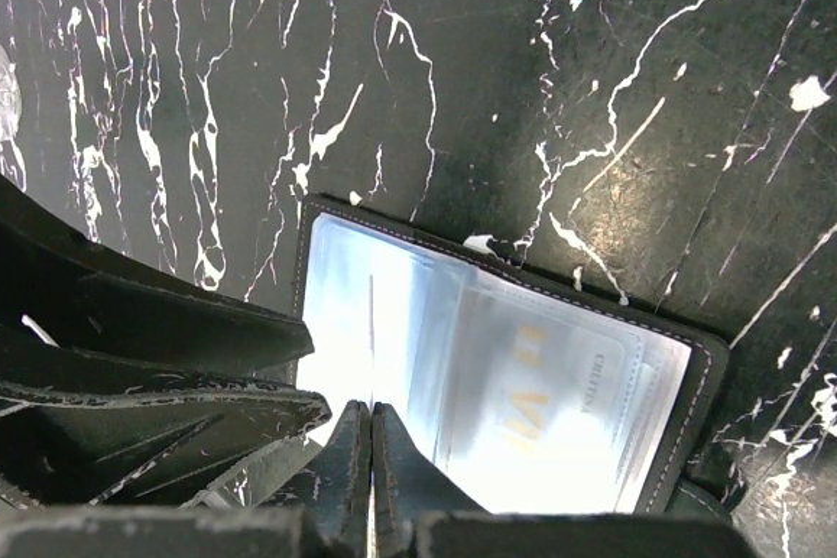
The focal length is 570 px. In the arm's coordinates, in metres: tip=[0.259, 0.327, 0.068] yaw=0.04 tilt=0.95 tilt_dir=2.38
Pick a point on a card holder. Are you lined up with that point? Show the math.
Card holder: at (555, 399)
Going straight down, the gripper lands at: (481, 375)
Gap right in the picture ≈ 0.026 m
Gap up in the picture ≈ -0.002 m
Picture right, in the arm's axes = (cos(yaw), sin(yaw)) = (cos(0.04), sin(0.04)) = (0.999, 0.040)
Picture up, in the arm's axes = (-sin(yaw), cos(yaw)) = (-0.040, 0.999)
Move = gap right × picture right + gap up × picture up = 0.026 × (0.999, 0.040) + (-0.002) × (-0.040, 0.999) = (0.026, -0.001) m
New position = tip + move = (0.259, 0.327) + (0.026, -0.001) = (0.285, 0.326) m
Distance to move = √(0.026² + (-0.001)²) = 0.026 m
Lined up (within 0.02 m)? 0.026 ≥ 0.02, so no
